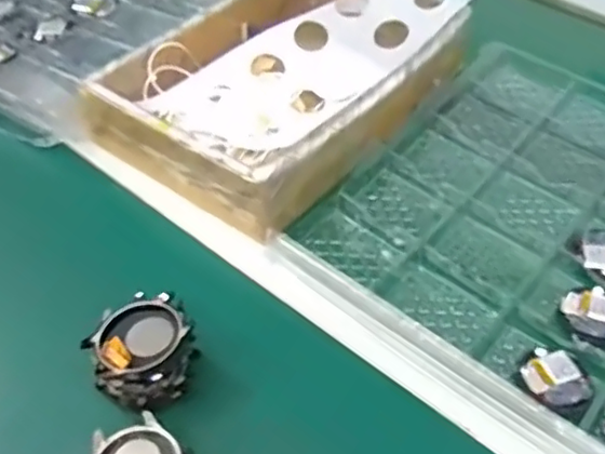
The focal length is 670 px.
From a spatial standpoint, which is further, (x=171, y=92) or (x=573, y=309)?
(x=171, y=92)

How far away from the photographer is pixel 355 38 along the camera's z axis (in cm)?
56.1

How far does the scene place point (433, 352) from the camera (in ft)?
1.29

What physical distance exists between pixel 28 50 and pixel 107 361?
356mm

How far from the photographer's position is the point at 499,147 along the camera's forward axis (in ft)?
1.71

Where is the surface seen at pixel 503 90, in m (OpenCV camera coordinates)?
(0.172, -0.117, 0.560)

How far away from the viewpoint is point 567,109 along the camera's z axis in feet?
1.79

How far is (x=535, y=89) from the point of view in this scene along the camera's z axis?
21.97 inches

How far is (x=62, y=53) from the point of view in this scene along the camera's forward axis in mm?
593

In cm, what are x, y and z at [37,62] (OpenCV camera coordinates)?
(-22.4, -14.0, 58.2)

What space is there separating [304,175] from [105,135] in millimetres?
164

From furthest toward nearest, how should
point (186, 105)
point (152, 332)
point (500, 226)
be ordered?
point (186, 105)
point (500, 226)
point (152, 332)

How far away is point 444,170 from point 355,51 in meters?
0.13

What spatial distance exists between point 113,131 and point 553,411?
0.36 meters

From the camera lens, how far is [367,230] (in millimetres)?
461

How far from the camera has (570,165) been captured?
506 millimetres

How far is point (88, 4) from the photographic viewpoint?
65.6 cm

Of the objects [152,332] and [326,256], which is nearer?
[152,332]

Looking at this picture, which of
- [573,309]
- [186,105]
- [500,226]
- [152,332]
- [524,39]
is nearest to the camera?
[152,332]

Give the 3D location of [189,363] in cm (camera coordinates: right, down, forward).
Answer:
(-6.4, 7.8, 38.5)

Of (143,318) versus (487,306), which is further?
(487,306)

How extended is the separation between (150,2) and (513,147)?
1.271 ft

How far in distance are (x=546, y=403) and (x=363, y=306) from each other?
121 millimetres
